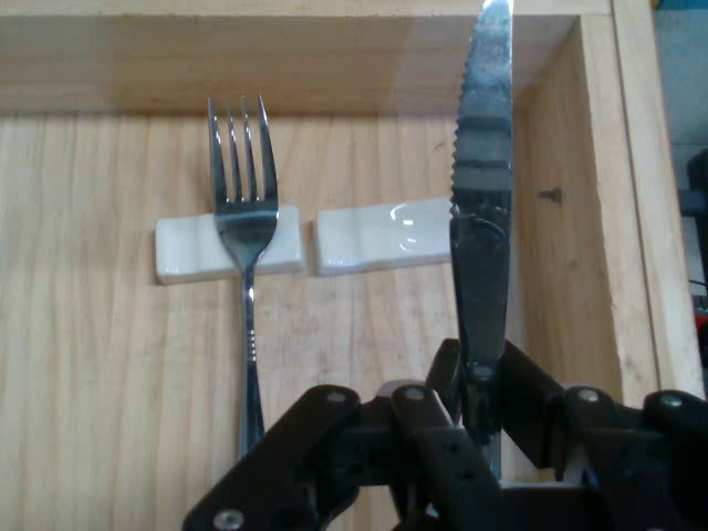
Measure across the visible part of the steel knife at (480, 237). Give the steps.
Actual size ≈ 1.5 cm
Edge pixels: (449, 236), (510, 239)
Size in pixels = √((510 − 449)² + (239 − 236)²) = 61 px
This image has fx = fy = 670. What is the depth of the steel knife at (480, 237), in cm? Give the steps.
Depth = focal length × actual size ÷ size in pixels = 670 × 1.5 ÷ 61 = 16.5 cm
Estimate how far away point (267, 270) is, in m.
0.349
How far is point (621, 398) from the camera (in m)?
0.258
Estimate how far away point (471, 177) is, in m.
0.167
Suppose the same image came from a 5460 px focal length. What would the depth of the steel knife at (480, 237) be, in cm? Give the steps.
Depth = focal length × actual size ÷ size in pixels = 5460 × 1.5 ÷ 61 = 134.3 cm
